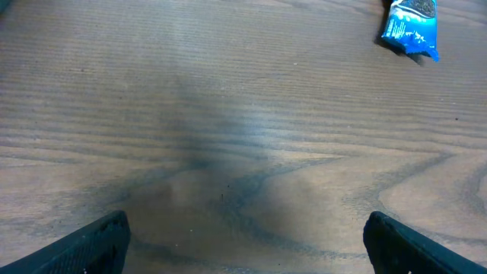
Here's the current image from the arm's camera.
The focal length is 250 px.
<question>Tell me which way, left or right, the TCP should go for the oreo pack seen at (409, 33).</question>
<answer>right</answer>
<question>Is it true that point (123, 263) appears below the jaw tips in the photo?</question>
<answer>yes</answer>
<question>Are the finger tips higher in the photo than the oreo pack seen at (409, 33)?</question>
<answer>no</answer>
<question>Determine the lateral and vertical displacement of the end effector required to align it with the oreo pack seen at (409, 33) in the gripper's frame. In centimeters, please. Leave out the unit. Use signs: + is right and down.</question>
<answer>[17.8, -5.8]</answer>
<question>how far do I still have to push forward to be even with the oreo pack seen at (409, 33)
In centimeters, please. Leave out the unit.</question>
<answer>21.6</answer>
